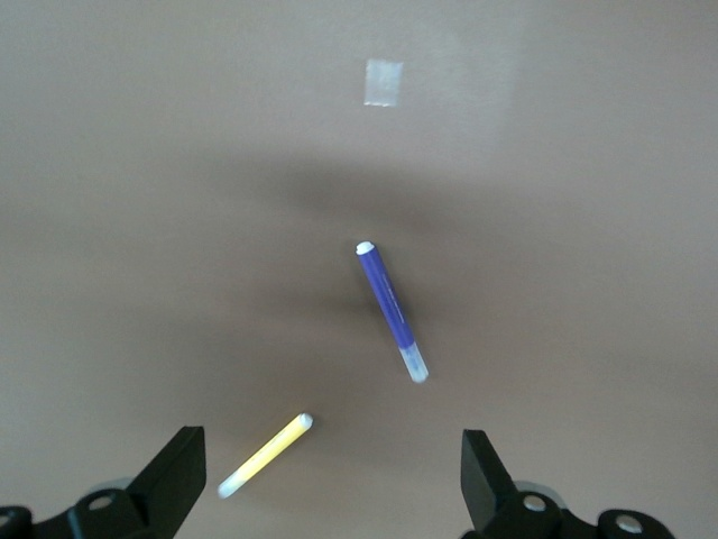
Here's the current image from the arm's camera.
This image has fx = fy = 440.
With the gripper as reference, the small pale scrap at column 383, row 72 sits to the right.
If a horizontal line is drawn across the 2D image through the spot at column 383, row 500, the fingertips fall above it.
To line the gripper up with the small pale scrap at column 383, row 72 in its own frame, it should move 0.02 m right and 0.19 m up.
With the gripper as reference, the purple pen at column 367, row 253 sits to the right.
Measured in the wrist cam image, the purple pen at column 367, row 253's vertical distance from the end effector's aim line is 0.06 m up.
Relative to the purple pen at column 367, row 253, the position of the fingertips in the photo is lower.
